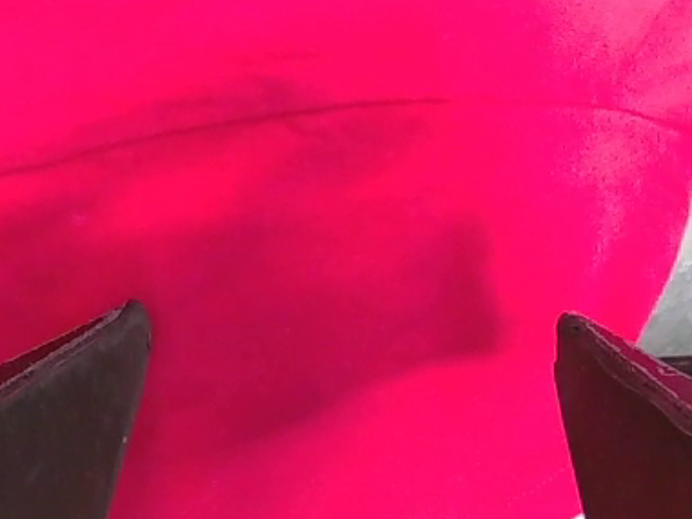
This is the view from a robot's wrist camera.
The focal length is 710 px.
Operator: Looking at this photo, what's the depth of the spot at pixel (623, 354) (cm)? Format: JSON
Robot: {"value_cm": 11}
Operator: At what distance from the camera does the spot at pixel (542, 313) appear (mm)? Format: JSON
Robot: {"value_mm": 202}
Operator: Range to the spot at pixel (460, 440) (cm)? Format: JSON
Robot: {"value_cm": 20}
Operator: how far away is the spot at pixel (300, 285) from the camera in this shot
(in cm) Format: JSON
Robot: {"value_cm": 17}
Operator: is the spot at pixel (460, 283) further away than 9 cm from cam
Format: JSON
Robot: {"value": true}
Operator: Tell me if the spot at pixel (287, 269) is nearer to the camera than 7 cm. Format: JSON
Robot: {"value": false}
